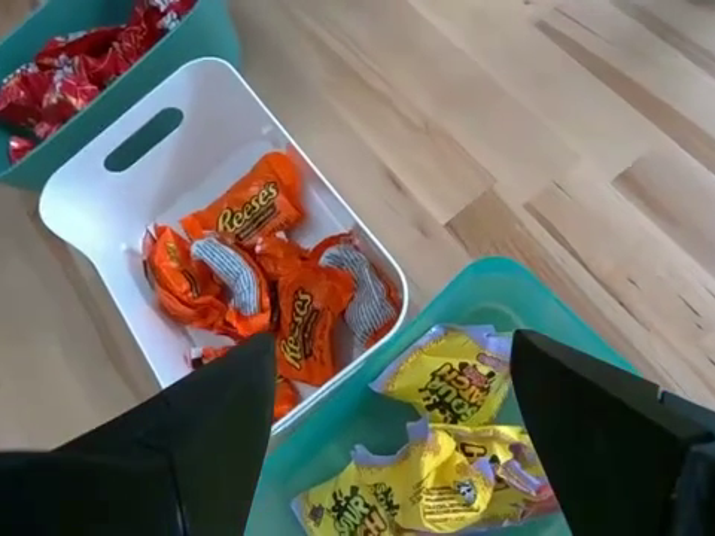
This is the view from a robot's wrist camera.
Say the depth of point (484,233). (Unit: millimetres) 294 millimetres
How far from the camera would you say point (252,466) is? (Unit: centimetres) 8.8 centimetres
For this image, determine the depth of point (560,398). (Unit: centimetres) 8.5 centimetres
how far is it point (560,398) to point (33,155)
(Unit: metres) 0.317 metres
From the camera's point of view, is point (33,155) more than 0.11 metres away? Yes
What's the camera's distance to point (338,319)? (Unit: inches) 10.8 inches
